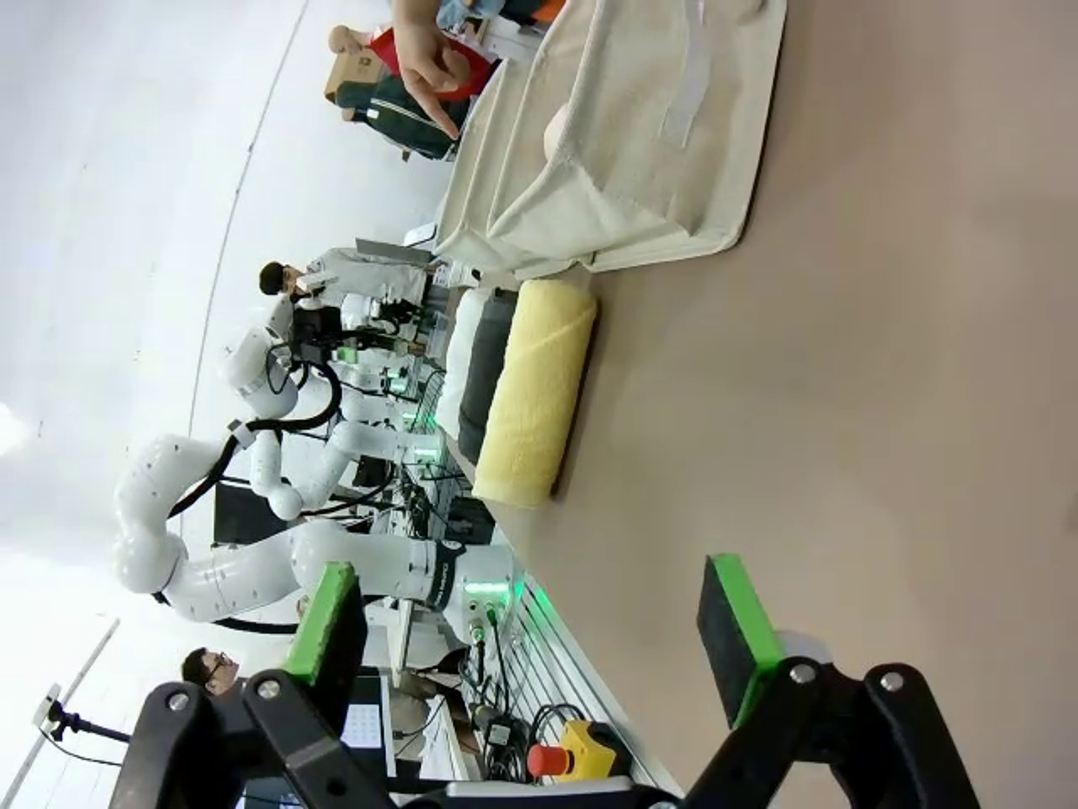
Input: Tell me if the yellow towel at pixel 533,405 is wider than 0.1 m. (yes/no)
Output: no
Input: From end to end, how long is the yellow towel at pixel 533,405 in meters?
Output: 0.209
